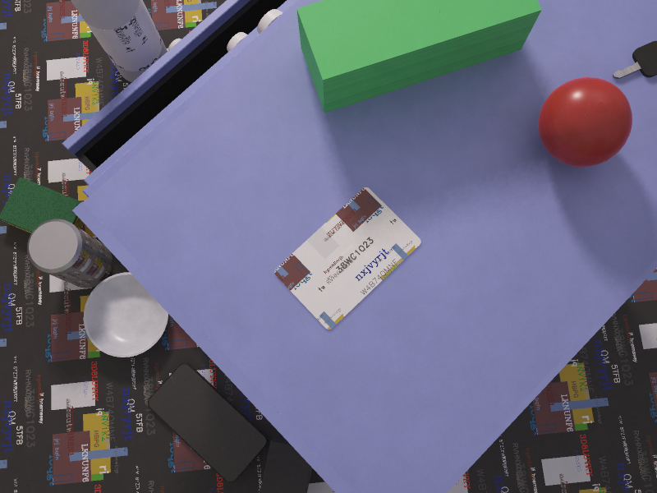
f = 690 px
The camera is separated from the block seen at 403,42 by 17.1 inches.
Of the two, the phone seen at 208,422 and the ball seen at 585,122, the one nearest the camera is the ball.
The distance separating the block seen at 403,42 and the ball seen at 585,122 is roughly 4.8 inches.
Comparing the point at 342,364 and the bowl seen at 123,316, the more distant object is the bowl seen at 123,316.
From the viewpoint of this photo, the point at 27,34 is 39.9 inches away.
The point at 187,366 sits 35.4 inches from the camera.
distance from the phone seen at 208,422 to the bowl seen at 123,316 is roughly 7.1 inches
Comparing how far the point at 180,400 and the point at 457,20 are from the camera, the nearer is the point at 457,20.
